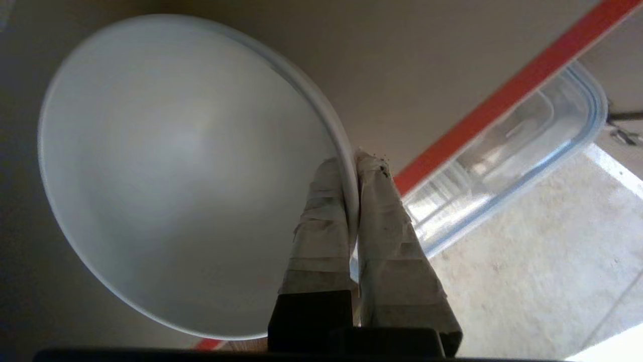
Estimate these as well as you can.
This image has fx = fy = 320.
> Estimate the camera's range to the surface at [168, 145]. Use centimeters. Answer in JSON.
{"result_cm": 15.4}
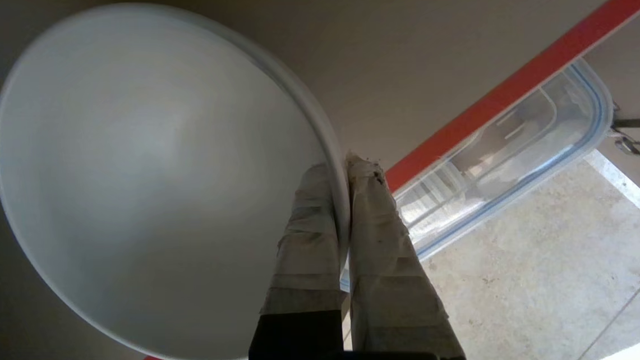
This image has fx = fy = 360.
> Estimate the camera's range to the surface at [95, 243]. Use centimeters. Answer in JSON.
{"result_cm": 14.2}
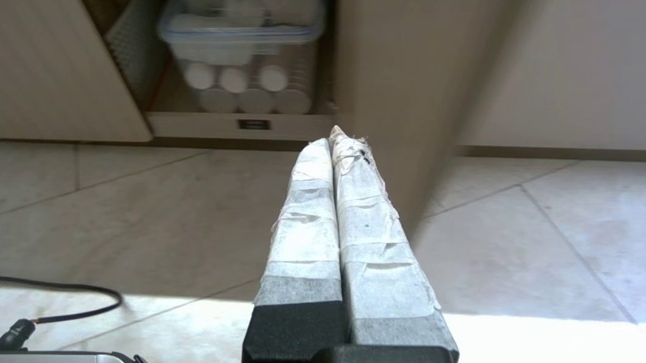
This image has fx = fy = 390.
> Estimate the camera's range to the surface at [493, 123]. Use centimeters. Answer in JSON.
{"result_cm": 81.4}
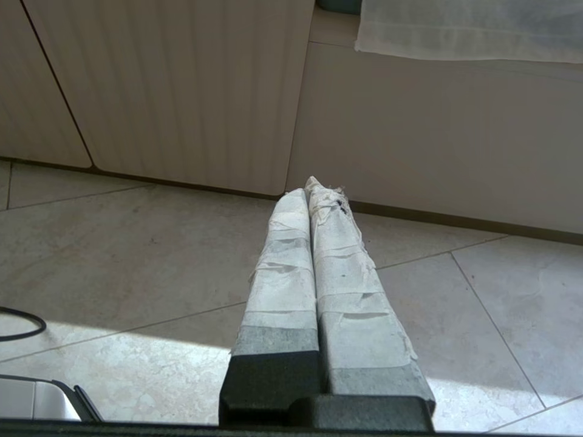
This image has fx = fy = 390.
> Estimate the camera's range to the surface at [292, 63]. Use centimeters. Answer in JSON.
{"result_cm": 59.6}
